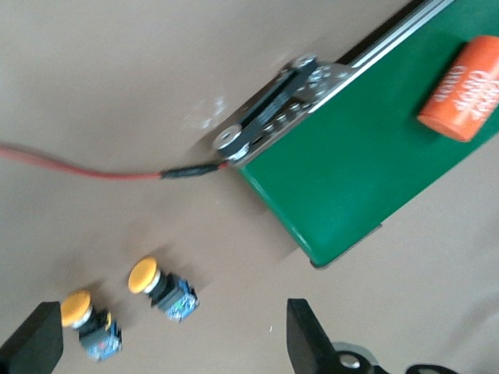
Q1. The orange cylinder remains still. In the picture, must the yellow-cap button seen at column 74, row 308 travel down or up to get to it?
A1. Up

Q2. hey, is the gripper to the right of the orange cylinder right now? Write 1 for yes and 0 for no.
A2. 0

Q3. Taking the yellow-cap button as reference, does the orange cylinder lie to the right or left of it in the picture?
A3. Right

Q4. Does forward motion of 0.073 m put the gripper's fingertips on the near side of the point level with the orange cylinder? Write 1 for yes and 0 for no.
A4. 1

